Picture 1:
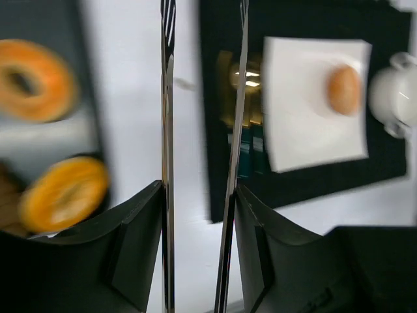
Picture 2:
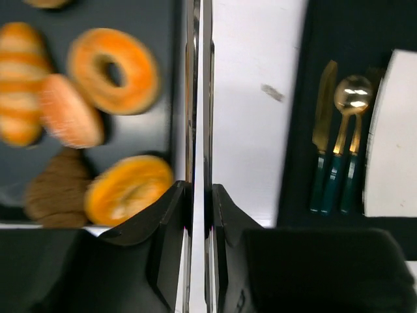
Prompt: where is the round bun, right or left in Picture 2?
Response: left

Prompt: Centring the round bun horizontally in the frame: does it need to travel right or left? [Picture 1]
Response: left

